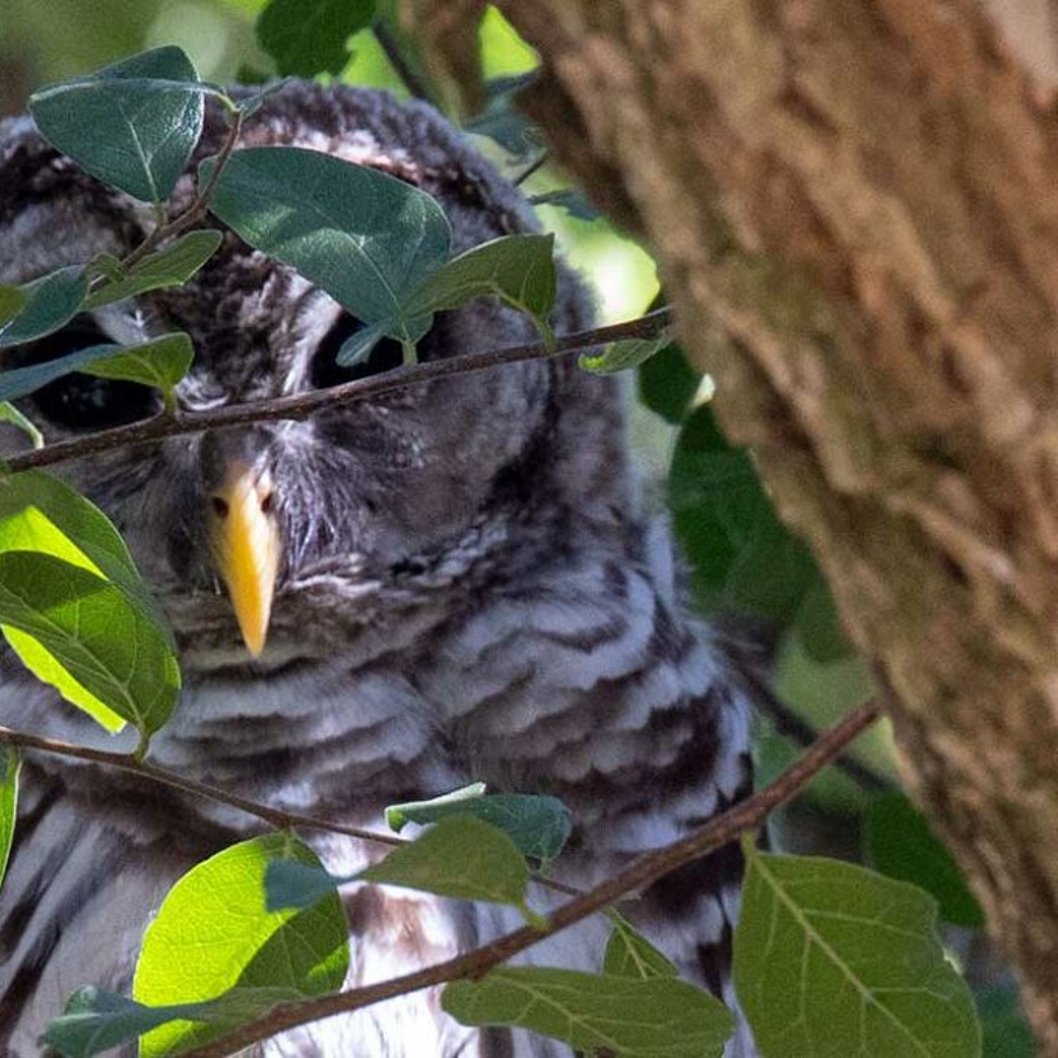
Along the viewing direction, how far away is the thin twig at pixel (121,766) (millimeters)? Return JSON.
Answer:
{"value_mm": 580}
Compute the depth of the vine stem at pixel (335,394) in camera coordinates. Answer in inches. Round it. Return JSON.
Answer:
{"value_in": 23}
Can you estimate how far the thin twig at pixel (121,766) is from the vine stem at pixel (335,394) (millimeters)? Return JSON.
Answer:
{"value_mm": 78}
